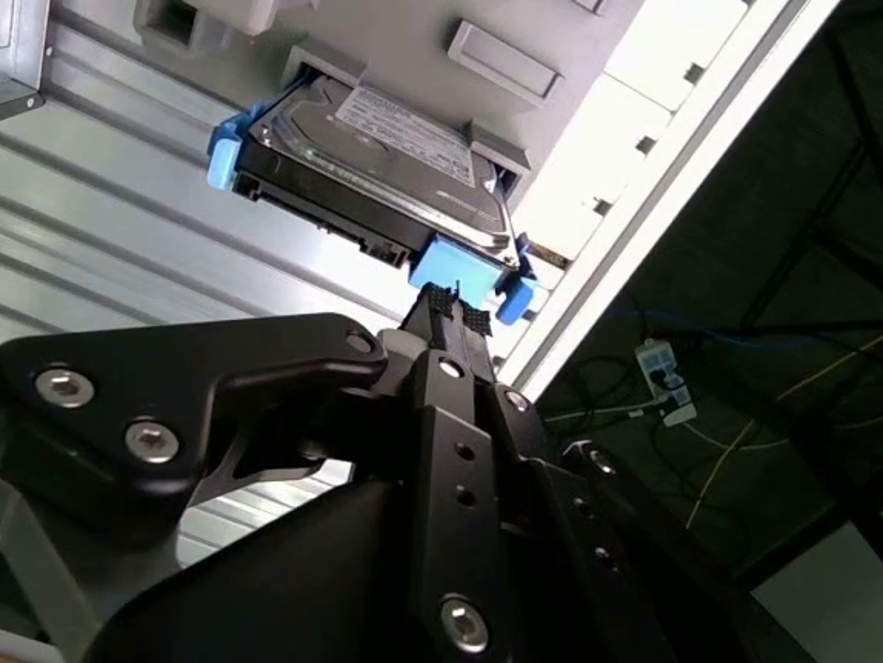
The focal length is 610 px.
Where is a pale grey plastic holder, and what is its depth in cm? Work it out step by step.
Position in the image: (531, 69)
Edge pixels: (453, 37), (550, 91)
Size in pixels = sqrt((550 - 453)**2 + (91 - 37)**2) = 111 px
Physical size ~ 5.5 cm
Distance = focal length * physical size / size in pixels = 610 * 5.5 / 111 = 30.2 cm
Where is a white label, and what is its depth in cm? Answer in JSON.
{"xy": [408, 133], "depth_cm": 26.4}
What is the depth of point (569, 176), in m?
0.342
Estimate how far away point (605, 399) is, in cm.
138.8
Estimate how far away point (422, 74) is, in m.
0.308
